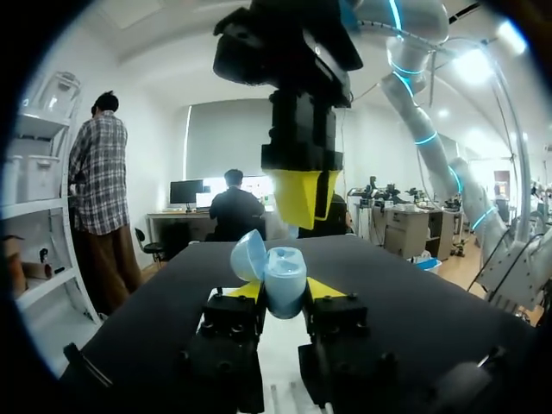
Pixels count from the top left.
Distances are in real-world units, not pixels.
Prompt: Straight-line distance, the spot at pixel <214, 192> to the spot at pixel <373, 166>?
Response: 2.55 metres

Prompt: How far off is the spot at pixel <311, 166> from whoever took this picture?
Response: 0.09 metres

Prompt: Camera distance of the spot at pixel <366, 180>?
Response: 2.77 metres

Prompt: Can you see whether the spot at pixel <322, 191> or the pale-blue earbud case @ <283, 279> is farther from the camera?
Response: the spot at pixel <322, 191>

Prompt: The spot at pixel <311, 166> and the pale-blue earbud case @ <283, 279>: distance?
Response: 0.06 metres

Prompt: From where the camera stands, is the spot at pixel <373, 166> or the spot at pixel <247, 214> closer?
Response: the spot at pixel <247, 214>

